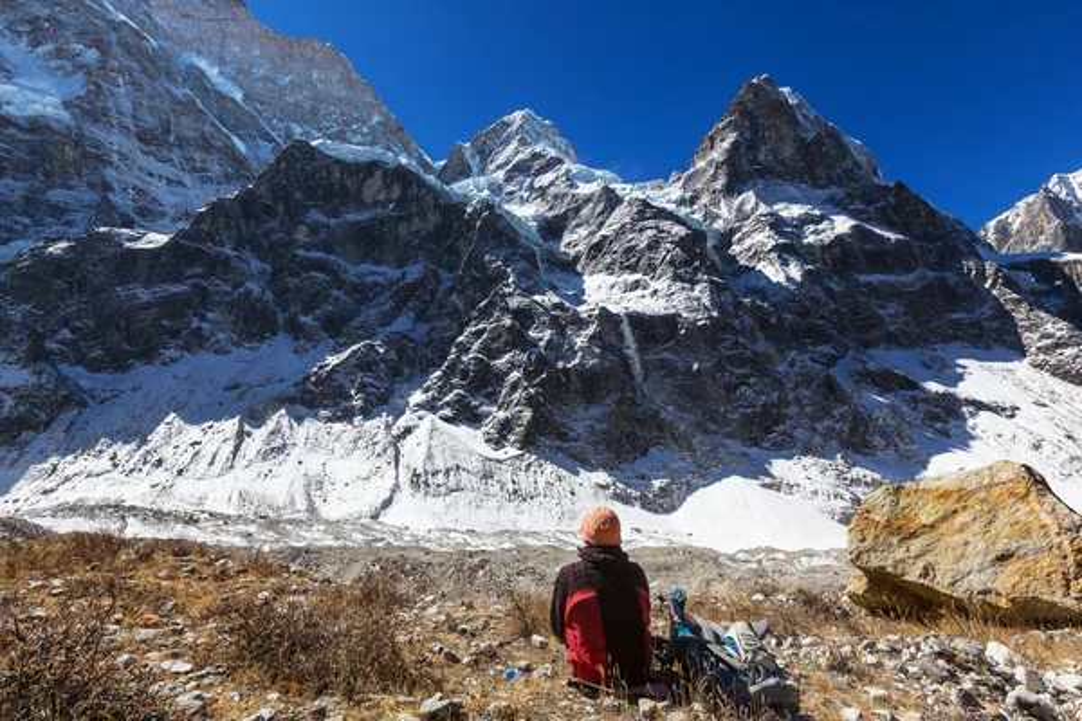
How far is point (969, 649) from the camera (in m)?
5.422
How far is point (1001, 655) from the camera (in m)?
5.223
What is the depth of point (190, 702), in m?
3.956
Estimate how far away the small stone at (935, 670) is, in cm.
498.8
